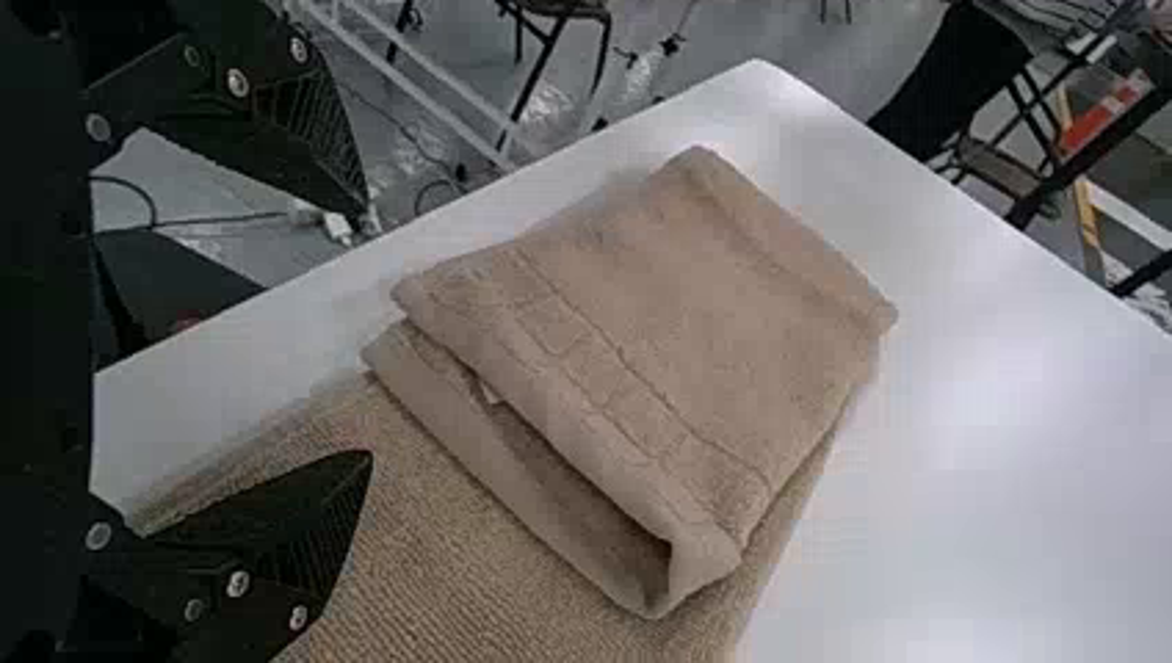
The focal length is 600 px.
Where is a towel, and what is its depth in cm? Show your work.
Position in the image: (692, 319)
Endpoints: (521, 237), (783, 486)
Size in the image = sqrt((783 - 521)^2 + (486 - 237)^2) = 361 px
Physical size ≈ 17.2 cm
Depth = focal length * physical size / size in the image = 600 * 17.2 / 361 = 28.6 cm
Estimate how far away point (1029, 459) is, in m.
0.37
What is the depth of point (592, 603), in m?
0.20
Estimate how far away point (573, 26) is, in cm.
260.1
